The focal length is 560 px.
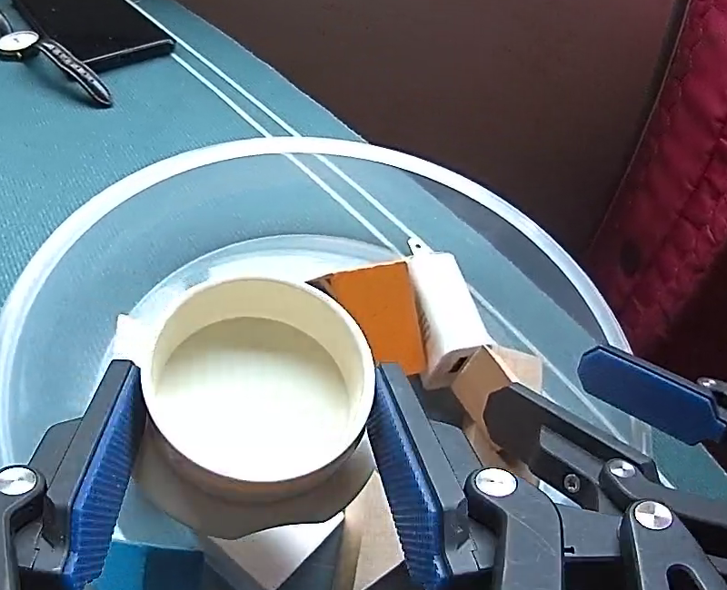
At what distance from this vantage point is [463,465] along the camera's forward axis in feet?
0.294

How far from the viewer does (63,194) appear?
9.03 inches

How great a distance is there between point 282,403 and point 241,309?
0.025 metres

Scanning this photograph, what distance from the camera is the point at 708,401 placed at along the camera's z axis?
0.152 m

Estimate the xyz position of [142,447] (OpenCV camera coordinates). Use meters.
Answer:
(-0.045, 0.033, 0.109)

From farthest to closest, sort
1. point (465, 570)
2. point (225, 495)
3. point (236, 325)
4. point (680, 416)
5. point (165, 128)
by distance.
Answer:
point (165, 128) → point (680, 416) → point (236, 325) → point (225, 495) → point (465, 570)

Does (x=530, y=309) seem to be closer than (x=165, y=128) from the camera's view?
Yes

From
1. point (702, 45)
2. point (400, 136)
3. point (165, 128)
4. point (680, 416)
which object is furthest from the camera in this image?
point (400, 136)

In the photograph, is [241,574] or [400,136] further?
[400,136]

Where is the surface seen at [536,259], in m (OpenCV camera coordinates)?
(0.075, -0.014, 0.233)

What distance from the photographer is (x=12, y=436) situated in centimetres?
12.8

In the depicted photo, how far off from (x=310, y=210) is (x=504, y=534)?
7.87 inches

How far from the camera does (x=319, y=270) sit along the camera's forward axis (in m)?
0.235

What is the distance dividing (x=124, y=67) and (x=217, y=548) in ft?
0.975

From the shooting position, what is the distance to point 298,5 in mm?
490

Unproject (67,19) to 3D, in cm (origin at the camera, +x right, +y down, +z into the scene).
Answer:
(-20.3, -19.4, 31.8)

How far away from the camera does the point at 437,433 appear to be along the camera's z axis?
9.7cm

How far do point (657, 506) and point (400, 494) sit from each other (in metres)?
0.045

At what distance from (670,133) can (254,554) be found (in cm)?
50.0

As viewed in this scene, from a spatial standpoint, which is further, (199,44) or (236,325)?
(199,44)

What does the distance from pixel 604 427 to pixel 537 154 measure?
0.502 metres

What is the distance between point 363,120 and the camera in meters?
0.595

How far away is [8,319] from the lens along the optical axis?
0.149 meters
